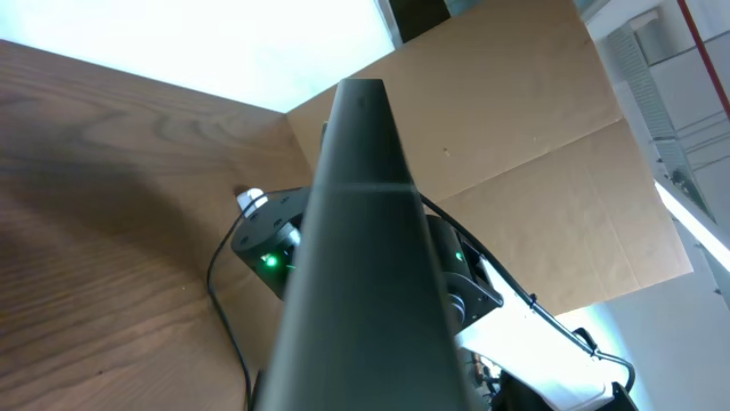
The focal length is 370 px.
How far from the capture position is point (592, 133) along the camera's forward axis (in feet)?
2.886

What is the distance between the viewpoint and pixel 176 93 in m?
0.620

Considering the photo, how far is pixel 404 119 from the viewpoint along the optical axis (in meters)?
0.987

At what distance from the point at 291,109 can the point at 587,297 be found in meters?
0.944

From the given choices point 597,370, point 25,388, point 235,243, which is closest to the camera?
point 235,243

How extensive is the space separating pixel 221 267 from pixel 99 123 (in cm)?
23.8

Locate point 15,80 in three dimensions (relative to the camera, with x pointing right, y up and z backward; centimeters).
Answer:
(-35.4, 12.6, -36.9)

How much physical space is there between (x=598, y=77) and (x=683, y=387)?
3.572 meters

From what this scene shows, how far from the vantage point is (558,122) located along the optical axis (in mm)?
892

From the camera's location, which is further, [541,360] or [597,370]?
[597,370]

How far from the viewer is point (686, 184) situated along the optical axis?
112.97 inches

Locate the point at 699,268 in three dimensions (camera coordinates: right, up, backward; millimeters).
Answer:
(2671, -506, -2955)

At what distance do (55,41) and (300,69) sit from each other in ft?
1.567

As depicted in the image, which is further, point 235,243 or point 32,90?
point 32,90

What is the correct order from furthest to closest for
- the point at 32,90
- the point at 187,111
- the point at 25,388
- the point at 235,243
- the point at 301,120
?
the point at 301,120, the point at 187,111, the point at 32,90, the point at 25,388, the point at 235,243

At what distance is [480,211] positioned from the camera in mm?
971

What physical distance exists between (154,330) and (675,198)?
3557 millimetres

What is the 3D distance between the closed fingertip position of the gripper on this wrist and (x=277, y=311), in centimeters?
56.6

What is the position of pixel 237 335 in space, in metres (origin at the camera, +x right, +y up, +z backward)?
(-0.179, -0.177, -0.507)

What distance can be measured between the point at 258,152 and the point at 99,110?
374mm

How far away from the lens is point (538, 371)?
0.311 meters

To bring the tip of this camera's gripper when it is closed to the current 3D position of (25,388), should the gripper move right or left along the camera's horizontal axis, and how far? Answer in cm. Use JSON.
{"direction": "left", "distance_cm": 25.5}

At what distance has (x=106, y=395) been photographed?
12.66 inches

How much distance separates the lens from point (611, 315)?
123.72 inches

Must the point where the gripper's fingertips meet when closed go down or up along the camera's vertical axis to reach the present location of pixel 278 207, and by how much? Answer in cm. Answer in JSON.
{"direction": "up", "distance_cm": 3.3}

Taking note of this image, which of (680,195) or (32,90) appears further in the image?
(680,195)

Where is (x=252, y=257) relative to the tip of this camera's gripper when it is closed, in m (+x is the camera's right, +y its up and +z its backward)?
(-0.073, 0.001, -0.143)
